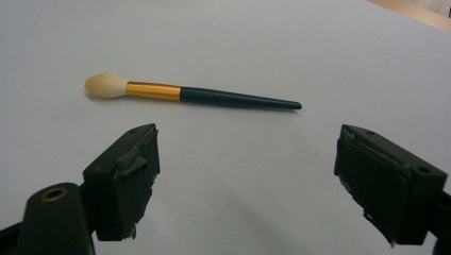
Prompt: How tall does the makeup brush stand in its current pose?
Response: 0.015 m.

